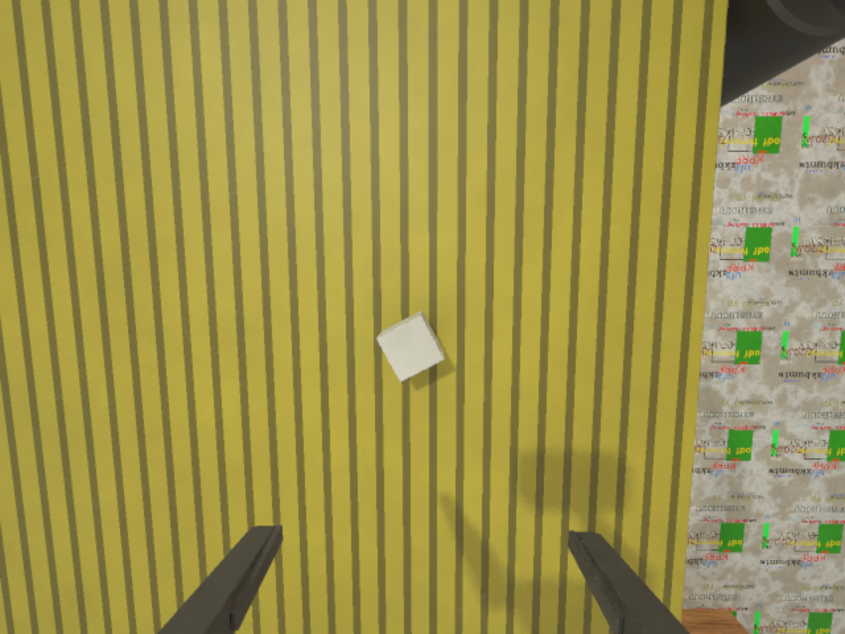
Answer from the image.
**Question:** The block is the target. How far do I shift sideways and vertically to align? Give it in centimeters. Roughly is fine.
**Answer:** left by 1, up by 2

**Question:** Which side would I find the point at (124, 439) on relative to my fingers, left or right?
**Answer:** left

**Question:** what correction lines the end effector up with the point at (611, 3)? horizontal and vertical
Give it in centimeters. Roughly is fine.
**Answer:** right by 12, up by 23

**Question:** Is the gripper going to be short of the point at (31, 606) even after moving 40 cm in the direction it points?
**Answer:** No

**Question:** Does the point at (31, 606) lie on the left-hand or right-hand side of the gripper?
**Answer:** left

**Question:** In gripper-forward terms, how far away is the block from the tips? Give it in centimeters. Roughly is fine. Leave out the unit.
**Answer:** 15

